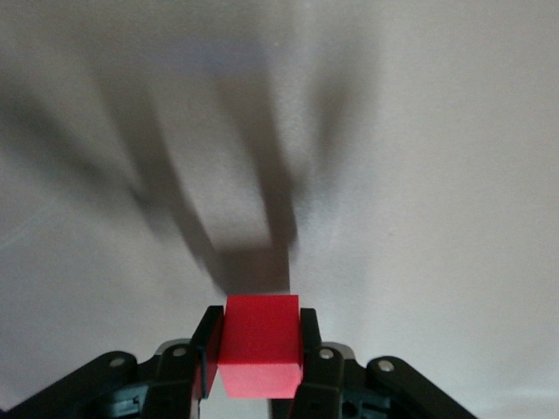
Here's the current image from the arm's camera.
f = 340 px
1. Not the pixel distance, the real one: how far is the point at column 279, row 75 from the point at column 189, row 298?
Roughly 12.4 cm
2. Is the point at column 230, row 283 nearer the camera than the point at column 73, row 236 is? Reply YES or NO.
NO
3. Estimate, in the real 3D scene, the distance from the point at column 73, row 236 to the point at column 58, row 214.
Roughly 1.2 cm
4. How far does the point at column 58, row 214 lie from the point of view of this shot?
Roughly 13.7 cm
5. how far apart the point at column 315, row 136 and the point at column 230, row 283
Roughly 9.2 cm
6. The point at column 366, row 259 — depth?
Roughly 17.0 cm
7. Report the depth value at the point at column 279, row 75.
Roughly 11.0 cm
8. Distance of the point at column 315, row 136 from the lens?
Roughly 12.5 cm
